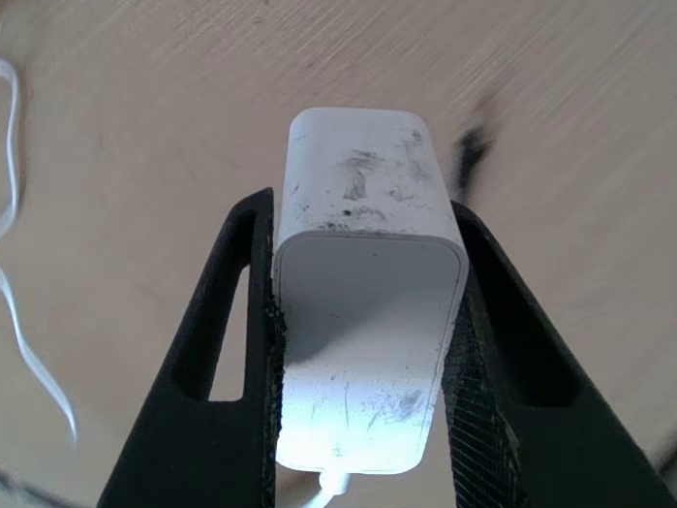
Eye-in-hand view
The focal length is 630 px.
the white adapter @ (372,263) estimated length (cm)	7
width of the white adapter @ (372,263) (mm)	29
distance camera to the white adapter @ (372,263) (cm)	10
